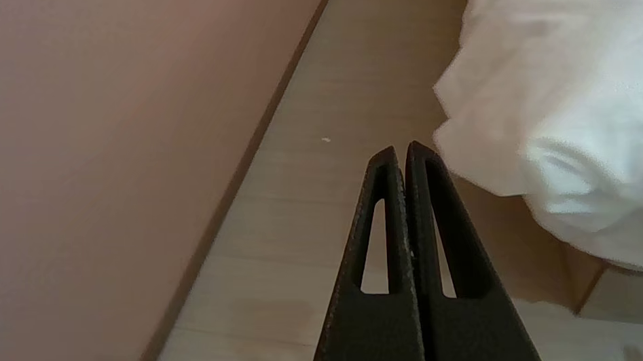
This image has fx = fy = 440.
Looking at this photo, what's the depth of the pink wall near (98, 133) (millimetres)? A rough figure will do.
Approximately 749 millimeters
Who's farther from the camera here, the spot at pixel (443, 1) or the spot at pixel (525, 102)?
The spot at pixel (443, 1)
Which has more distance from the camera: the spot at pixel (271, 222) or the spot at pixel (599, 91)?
The spot at pixel (271, 222)
